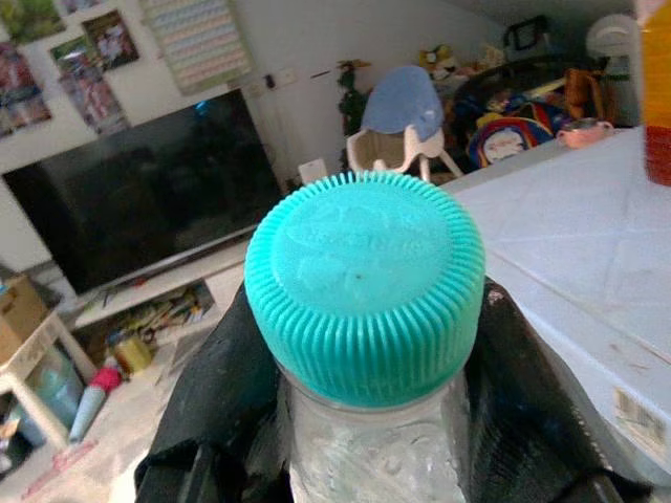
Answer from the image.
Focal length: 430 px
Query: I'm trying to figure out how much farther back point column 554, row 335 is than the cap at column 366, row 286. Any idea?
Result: 23.0 cm
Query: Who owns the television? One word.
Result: Unknown
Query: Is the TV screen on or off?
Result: The TV screen looks dark, so it appears to be off.
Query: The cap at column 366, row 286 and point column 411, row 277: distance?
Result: 0.7 cm
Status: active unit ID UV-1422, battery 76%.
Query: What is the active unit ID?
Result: The active unit ID is UV-1422.
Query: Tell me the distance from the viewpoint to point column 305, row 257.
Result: 6.4 cm
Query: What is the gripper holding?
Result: It is holding a clear bottle with a teal cap.
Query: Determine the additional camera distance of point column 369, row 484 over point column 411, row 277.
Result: 2.3 cm
